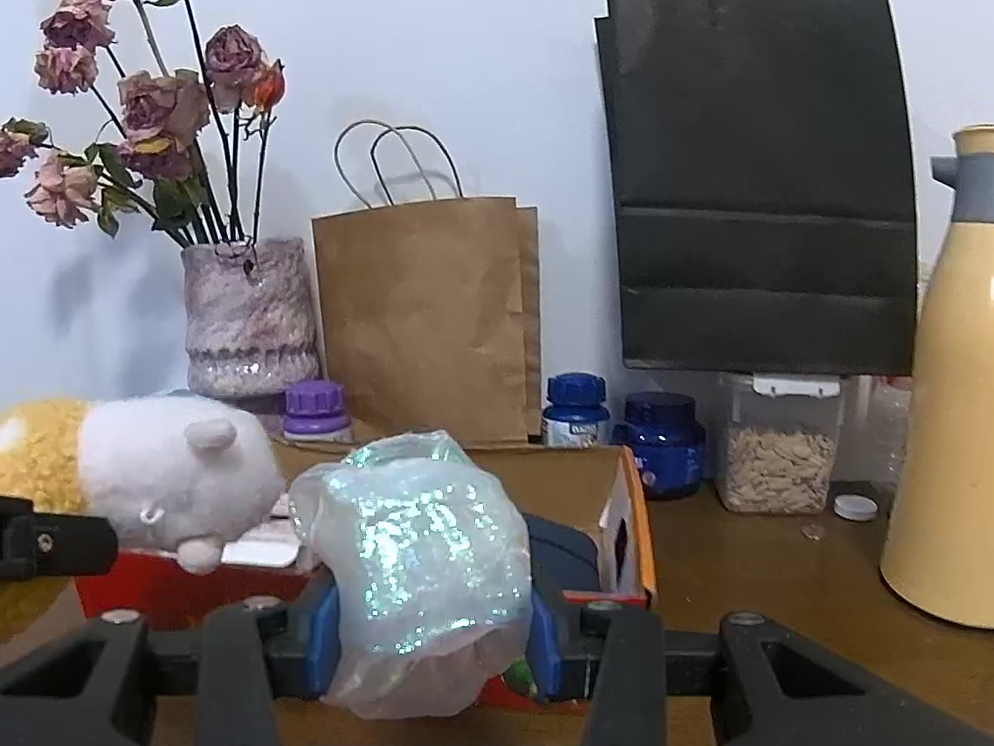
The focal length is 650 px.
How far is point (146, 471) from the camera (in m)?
0.185
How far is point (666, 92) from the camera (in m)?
0.444
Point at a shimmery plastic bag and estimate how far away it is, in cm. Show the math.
Position in the image: (419, 535)
Opposite edges: (339, 591), (529, 555)
Span in the image = √((529 − 339)² + (591 − 555)²) = 193 px
Actual span ≈ 3.7 cm
Distance = focal length × actual span ÷ span in the image = 650 × 3.7 ÷ 193 = 12.5 cm
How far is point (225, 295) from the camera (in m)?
0.564
